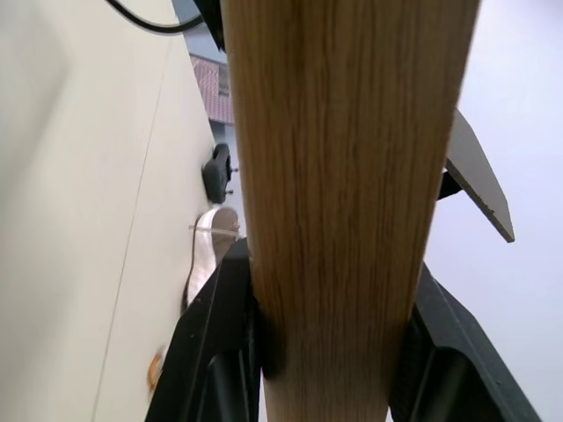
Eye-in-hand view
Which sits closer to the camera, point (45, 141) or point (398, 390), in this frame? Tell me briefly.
Point (398, 390) is nearer.
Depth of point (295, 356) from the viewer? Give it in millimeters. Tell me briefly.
Point (295, 356) sits about 67 mm away.
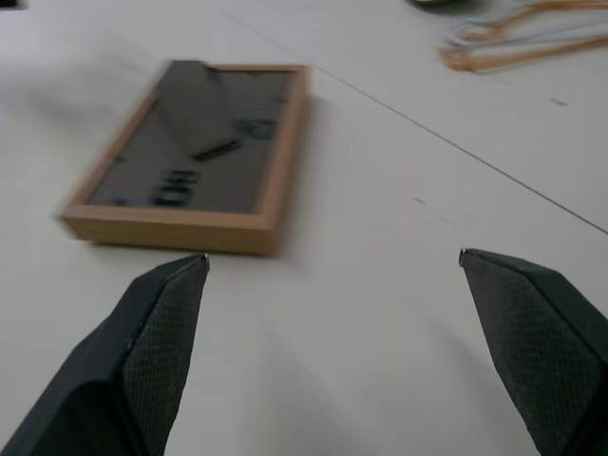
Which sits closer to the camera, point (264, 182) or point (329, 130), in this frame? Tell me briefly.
Point (264, 182) is nearer.
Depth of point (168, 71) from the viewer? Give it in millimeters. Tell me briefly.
Point (168, 71) sits about 275 mm away.
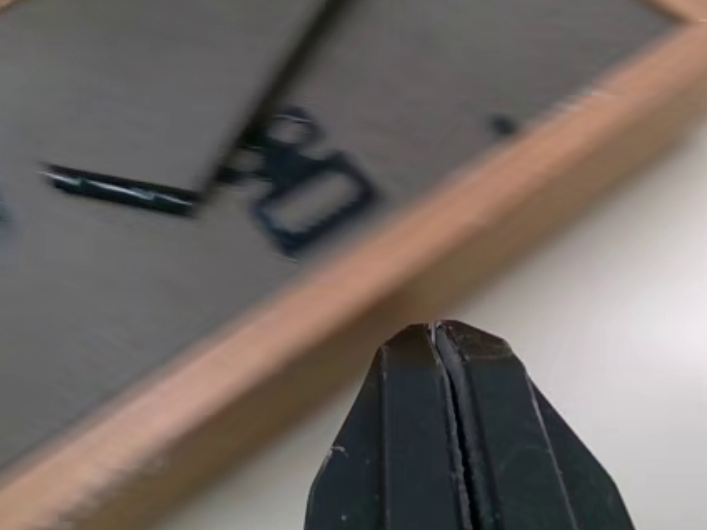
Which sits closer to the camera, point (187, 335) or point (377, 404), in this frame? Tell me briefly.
Point (377, 404) is nearer.
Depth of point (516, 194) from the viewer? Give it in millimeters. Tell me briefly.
Point (516, 194) sits about 115 mm away.
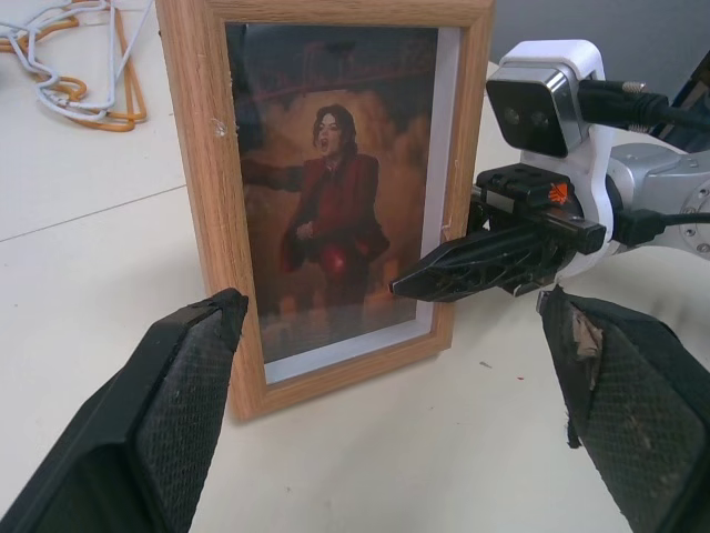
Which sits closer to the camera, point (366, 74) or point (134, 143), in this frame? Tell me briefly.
Point (366, 74) is nearer.
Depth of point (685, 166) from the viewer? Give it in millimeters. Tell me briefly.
Point (685, 166) sits about 241 mm away.
